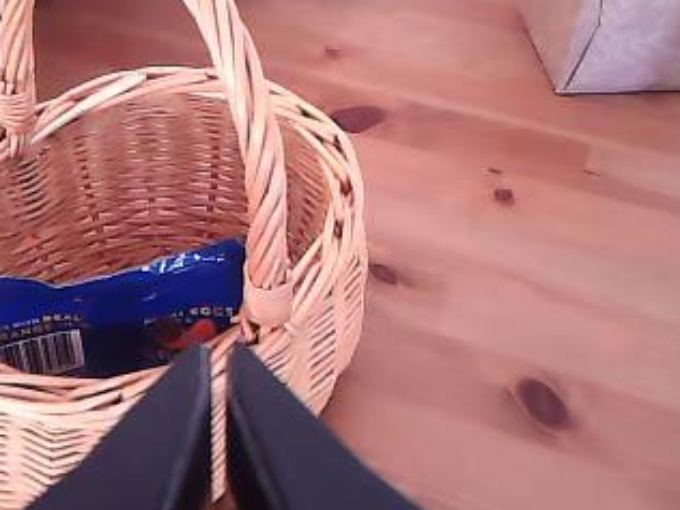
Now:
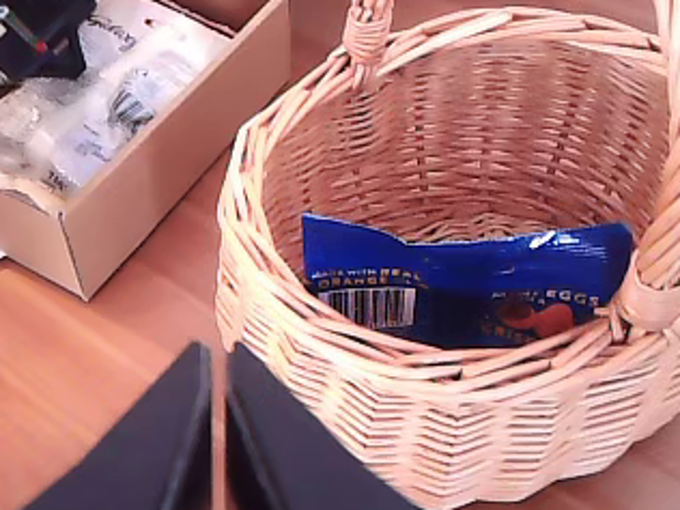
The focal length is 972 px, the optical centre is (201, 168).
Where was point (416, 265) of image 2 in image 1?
[73, 307]
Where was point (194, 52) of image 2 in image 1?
out of view
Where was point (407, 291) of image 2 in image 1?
[73, 333]
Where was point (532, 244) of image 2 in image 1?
[161, 268]
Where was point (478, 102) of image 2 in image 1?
[136, 156]
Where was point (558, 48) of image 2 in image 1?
[190, 99]
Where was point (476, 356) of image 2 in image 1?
[132, 378]
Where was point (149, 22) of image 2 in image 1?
out of view
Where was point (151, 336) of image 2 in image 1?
out of view
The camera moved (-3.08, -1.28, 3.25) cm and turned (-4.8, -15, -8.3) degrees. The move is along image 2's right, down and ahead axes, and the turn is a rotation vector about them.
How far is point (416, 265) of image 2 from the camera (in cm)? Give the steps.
In image 1: (73, 307)
Lens distortion: small
With the camera's turn undone = (73, 307) rotated by (4.8, 15, 8.3) degrees = (315, 223)
Disparity in x = 315 - 416 = -101 px
Pixels from centre = 315 - 201 = 114 px
Depth = (focal length * move right - pixels from centre * move ahead) / disparity = (972 * (-3.08) - 114 * 3.25) / (-101) = (-2993.76 - 370.5) / (-101) = -3364.26 / (-101) = 33.3 cm
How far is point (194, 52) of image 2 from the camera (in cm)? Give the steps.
In image 1: out of view, so can't triangulate
Estimated depth ≈ 57.0 cm
